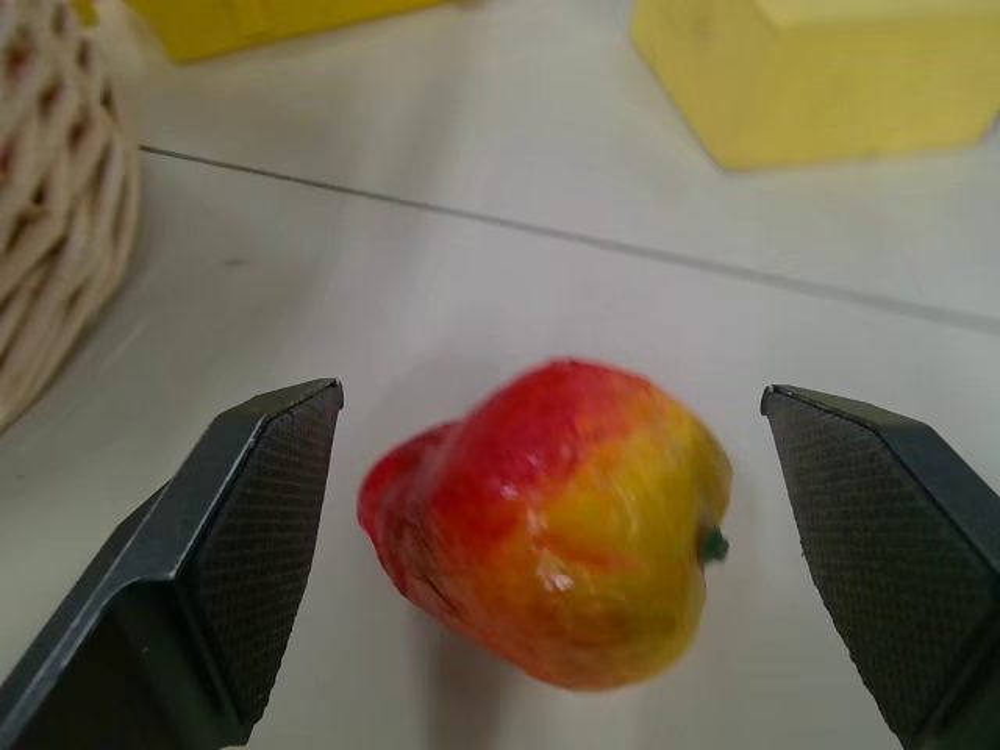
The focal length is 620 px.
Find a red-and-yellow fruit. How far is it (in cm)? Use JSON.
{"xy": [547, 524], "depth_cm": 8.9}
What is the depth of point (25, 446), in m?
0.150
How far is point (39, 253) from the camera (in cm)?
13.5
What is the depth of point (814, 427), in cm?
8.9
